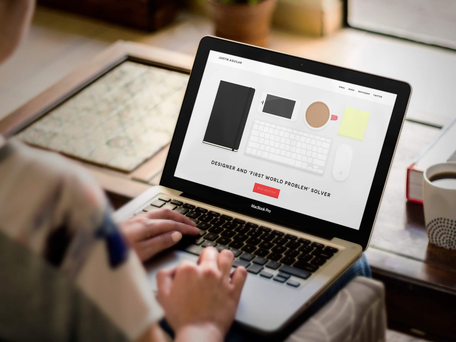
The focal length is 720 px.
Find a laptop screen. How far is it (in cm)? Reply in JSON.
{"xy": [285, 138], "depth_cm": 102.7}
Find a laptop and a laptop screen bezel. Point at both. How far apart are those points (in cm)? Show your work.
Laptop: at (277, 171), depth ≈ 102.1 cm
Laptop screen bezel: at (278, 211), depth ≈ 101.9 cm
Offset in the image plane ≈ 5.7 cm
Depth offset = 102.1 − 101.9 = 0.2 cm
Straight-line distance = √(offset in the image plane² + depth offset²) = √(5.7² + 0.2²) = 5.7 cm
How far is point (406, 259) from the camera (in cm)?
102.7
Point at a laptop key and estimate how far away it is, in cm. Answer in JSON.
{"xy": [295, 272], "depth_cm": 93.0}
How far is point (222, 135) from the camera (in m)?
1.044
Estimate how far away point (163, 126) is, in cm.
135.9
